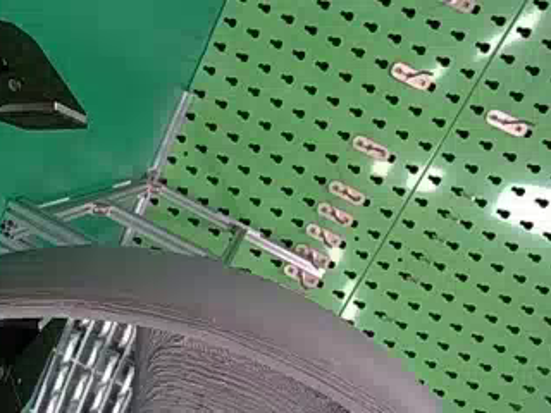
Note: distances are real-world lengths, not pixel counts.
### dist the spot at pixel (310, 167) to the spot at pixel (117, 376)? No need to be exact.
About 56 cm

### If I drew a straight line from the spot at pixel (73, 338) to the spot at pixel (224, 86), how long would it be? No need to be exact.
About 57 cm

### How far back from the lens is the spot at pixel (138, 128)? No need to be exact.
About 61 cm

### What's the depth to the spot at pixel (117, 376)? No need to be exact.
About 69 cm

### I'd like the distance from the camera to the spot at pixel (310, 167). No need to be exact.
About 77 cm

